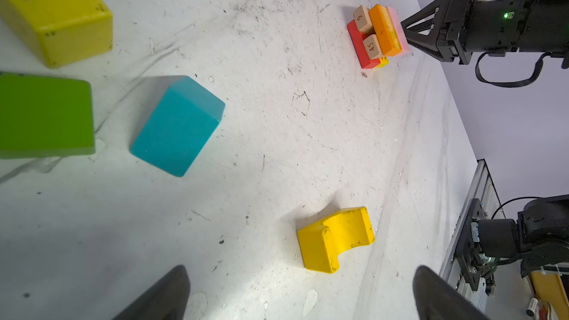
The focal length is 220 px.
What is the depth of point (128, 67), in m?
0.13
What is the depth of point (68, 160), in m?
0.10
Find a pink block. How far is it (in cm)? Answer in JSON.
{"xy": [403, 51], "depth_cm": 30.5}
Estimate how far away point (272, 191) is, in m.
0.17
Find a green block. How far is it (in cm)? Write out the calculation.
Location: (40, 108)
Endpoints: (42, 76), (42, 157)
Span in the image = 157 − 76 = 81 px
True span ≈ 3.2 cm
Distance from the camera = focal length × true span ÷ span in the image = 220 × 3.2 ÷ 81 = 8.7 cm
